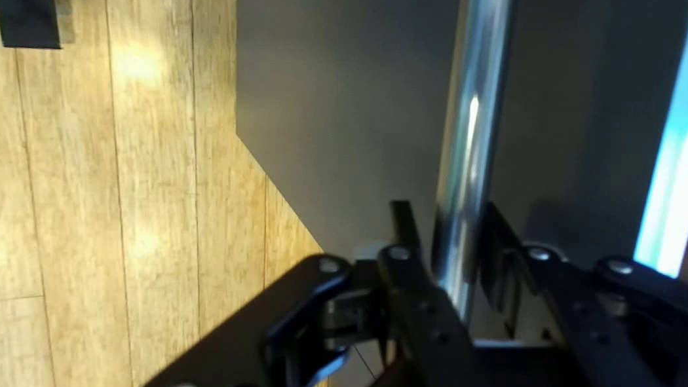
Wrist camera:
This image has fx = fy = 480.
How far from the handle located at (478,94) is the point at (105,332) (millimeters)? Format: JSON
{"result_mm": 1020}
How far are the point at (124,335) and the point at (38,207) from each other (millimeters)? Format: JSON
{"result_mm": 303}
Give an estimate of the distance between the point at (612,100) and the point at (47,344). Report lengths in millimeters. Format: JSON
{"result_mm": 1071}
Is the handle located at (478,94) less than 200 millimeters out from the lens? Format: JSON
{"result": true}
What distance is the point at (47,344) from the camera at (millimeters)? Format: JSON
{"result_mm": 929}
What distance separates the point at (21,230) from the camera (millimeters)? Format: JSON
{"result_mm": 858}
